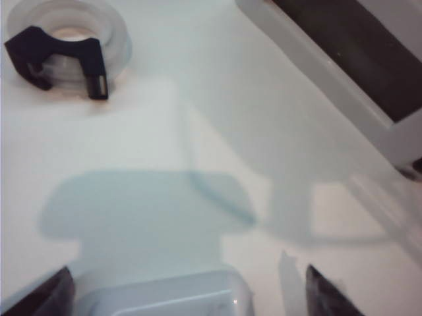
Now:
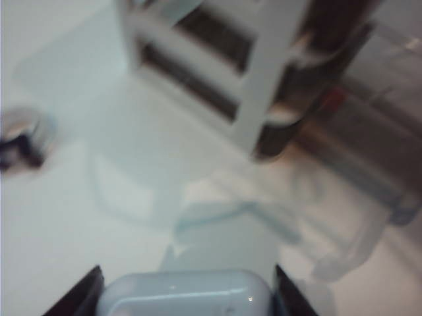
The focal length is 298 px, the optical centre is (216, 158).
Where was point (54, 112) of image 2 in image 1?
[133, 24]
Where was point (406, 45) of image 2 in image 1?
out of view
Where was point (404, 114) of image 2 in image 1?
out of view
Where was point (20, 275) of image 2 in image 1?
hidden
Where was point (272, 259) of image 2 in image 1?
out of view
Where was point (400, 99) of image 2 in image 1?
out of view
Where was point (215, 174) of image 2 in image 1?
[354, 178]
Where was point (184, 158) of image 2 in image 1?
[313, 144]
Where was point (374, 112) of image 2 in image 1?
out of view
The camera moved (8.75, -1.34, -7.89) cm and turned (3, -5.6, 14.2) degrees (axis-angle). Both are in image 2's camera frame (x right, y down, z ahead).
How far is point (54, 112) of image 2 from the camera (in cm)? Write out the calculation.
Match in image 1: (133, 24)
Lens distortion: small
With the camera's turn undone = (133, 24) rotated by (-3, 5.6, -14.2) degrees = (138, 65)
Parallax in x = 138 - 54 = 84 px
Pixels from centre = 138 - 216 = -78 px
Depth = (focal length * move right - pixels from centre * move ahead) / parallax = (298 * 8.75 - (-78) * (-7.89)) / 84 = (2607.5 - 615.42) / 84 = 1992.08 / 84 = 23.7 cm
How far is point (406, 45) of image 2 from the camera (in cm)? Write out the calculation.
Match in image 1: out of view, so can't triangulate
Depth ~ 30.3 cm
